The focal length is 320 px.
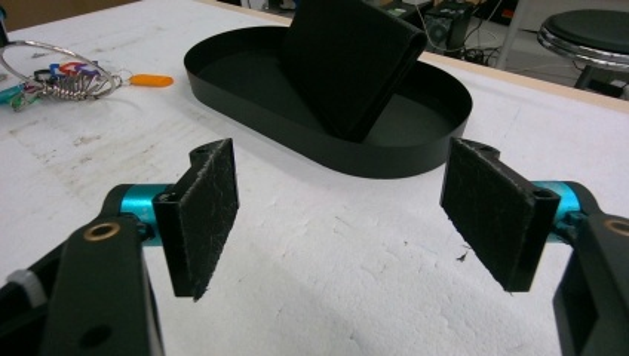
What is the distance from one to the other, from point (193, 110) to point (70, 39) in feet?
1.030

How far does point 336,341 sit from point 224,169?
0.336ft

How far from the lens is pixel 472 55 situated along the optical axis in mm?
1820

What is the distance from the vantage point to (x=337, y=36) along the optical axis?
11.28 inches

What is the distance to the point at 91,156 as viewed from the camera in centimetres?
26.1

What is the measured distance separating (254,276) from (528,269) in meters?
0.137

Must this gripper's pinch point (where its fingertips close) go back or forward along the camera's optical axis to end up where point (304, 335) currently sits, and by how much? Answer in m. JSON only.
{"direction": "forward", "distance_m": 0.043}

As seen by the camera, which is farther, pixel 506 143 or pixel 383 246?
pixel 506 143

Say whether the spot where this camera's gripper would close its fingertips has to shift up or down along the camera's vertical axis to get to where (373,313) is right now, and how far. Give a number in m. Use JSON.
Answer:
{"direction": "down", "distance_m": 0.062}

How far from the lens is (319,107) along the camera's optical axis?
29.7 cm

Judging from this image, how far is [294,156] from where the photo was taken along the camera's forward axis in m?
0.257

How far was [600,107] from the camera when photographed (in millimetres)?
306

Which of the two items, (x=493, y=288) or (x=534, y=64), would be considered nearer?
(x=493, y=288)

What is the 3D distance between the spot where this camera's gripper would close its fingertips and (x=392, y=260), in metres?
0.091

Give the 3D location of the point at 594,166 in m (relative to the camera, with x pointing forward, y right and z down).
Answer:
(0.243, 0.213, -0.008)

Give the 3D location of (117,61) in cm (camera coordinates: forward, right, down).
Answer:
(40.3, -24.7, -14.6)

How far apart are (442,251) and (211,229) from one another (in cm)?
14.7

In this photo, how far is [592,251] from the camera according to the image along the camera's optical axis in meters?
0.064

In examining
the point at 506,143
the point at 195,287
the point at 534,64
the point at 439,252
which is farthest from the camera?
the point at 534,64

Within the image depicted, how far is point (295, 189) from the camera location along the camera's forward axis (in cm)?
23.0

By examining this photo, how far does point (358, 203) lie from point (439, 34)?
5.363 ft

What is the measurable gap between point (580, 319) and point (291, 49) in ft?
1.129

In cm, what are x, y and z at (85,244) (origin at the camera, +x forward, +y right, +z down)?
(6.4, -4.5, 1.3)

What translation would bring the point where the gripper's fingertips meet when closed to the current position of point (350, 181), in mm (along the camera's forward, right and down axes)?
(122, 18, -4)

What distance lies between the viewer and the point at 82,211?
0.712 feet

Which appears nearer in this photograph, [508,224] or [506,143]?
[508,224]

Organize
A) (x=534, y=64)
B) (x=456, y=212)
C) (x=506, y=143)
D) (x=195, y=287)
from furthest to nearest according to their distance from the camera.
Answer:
(x=534, y=64), (x=506, y=143), (x=456, y=212), (x=195, y=287)
